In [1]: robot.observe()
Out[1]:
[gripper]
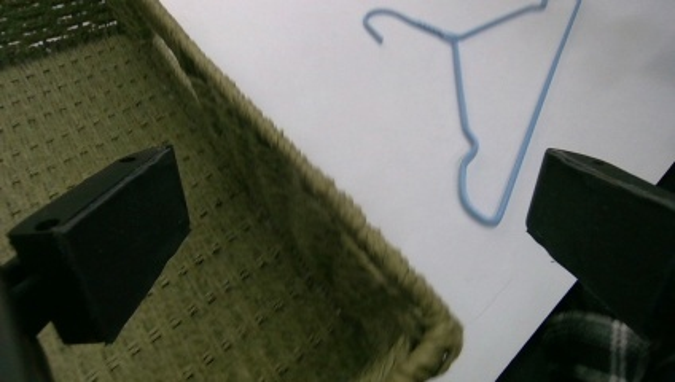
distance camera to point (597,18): 16.4 inches.
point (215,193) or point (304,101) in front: Point (215,193).
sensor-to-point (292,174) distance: 4.5 inches.
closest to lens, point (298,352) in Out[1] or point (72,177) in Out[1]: Point (298,352) in Out[1].
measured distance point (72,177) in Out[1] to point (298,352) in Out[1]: 7.6 inches.
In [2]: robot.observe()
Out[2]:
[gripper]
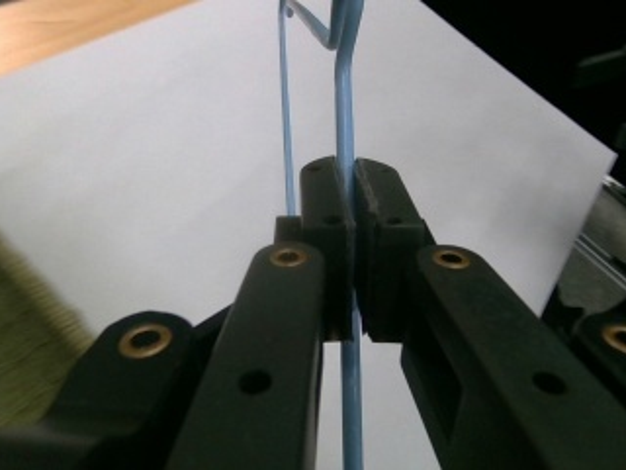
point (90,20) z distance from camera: 17.1 inches.
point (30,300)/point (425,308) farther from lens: Point (30,300).
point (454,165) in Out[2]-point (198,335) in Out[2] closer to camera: Point (198,335) in Out[2].
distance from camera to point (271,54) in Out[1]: 12.9 inches.
